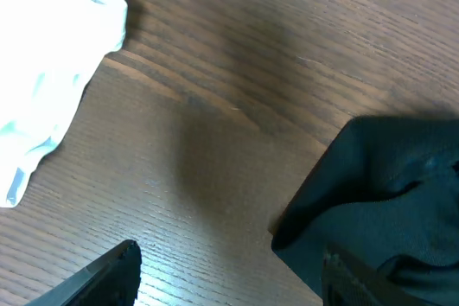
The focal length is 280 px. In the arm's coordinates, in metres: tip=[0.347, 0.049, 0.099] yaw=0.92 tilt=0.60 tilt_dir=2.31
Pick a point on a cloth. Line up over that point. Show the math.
Cloth: pixel (31, 46)
Going straight down, the gripper lands at: (206, 222)
Error right in the image ≈ -0.114 m
Error up in the image ≈ 0.110 m
Image right, in the arm's axes = (cos(yaw), sin(yaw)) = (cos(0.92), sin(0.92)) = (0.606, 0.796)
Image up, in the arm's axes = (-sin(yaw), cos(yaw)) = (-0.796, 0.606)
Move = error right × image right + error up × image up = -0.114 × (0.606, 0.796) + 0.110 × (-0.796, 0.606) = (-0.157, -0.024) m
Goal = tip + move = (0.347, 0.049) + (-0.157, -0.024) = (0.190, 0.025) m
Distance to move = √((-0.157)² + (-0.024)²) = 0.159 m
Already lined up (within 0.02 m)? 0.159 ≥ 0.02, so no
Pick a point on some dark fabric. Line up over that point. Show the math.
Dark fabric: pixel (398, 197)
Going straight down, the gripper lands at: (206, 222)
Error right in the image ≈ 0.142 m
Error up in the image ≈ 0.019 m
Image right, in the arm's axes = (cos(yaw), sin(yaw)) = (cos(0.92), sin(0.92)) = (0.606, 0.796)
Image up, in the arm's axes = (-sin(yaw), cos(yaw)) = (-0.796, 0.606)
Move = error right × image right + error up × image up = 0.142 × (0.606, 0.796) + 0.019 × (-0.796, 0.606) = (0.071, 0.125) m
Goal = tip + move = (0.347, 0.049) + (0.071, 0.125) = (0.418, 0.174) m
Distance to move = √(0.071² + 0.125²) = 0.144 m
Already lined up (within 0.02 m)? 0.144 ≥ 0.02, so no
